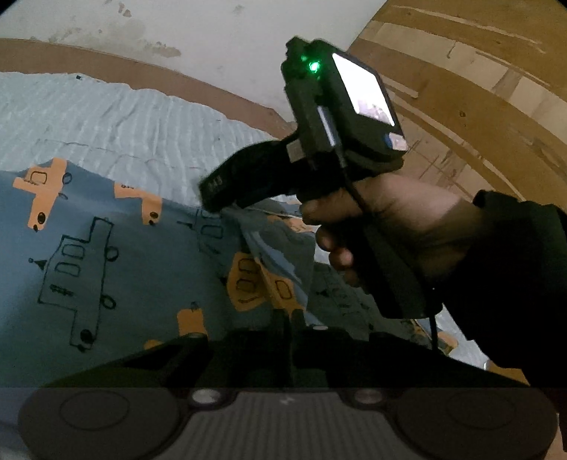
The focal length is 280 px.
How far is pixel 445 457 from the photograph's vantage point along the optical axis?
31 millimetres

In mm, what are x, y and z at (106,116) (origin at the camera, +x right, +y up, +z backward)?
(-252, 167, -311)

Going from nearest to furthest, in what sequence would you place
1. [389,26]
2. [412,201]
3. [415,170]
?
[412,201] → [415,170] → [389,26]

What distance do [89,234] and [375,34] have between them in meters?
1.514

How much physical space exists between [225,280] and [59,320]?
120mm

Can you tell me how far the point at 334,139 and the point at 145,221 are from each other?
14.7cm

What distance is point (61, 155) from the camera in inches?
8.27

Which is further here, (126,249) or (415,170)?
(415,170)

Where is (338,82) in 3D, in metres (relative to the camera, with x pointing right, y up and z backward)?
(0.032, 0.088, -0.145)

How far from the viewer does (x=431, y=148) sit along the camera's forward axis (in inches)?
32.06

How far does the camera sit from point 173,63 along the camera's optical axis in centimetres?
103.7

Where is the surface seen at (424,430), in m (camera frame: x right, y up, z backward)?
(0.029, -0.040, -0.039)

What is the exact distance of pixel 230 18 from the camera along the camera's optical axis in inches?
38.56

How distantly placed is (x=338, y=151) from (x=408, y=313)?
0.111 metres

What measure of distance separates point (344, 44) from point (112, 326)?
1605mm

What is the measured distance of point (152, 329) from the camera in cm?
13.2

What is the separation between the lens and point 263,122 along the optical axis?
3.259 ft

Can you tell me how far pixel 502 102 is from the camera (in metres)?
0.609

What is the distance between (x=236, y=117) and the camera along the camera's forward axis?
0.873 m

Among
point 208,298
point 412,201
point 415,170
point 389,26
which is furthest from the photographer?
point 389,26

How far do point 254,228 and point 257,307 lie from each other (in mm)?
77

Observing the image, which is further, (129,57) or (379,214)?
(129,57)

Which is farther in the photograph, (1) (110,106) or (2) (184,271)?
(1) (110,106)
